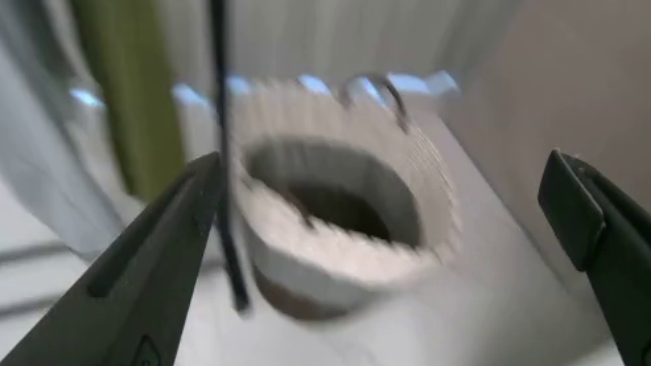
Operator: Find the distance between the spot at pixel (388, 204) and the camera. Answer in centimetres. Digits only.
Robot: 103.0
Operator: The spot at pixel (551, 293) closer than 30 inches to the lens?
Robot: No
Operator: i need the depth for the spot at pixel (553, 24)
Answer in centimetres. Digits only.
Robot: 119.0
